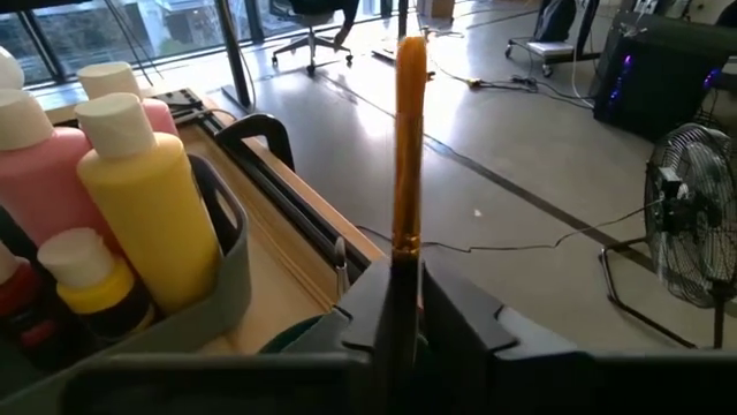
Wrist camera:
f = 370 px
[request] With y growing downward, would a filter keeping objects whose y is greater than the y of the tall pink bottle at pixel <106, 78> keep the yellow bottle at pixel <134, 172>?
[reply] yes
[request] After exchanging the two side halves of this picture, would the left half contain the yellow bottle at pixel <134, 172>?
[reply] no
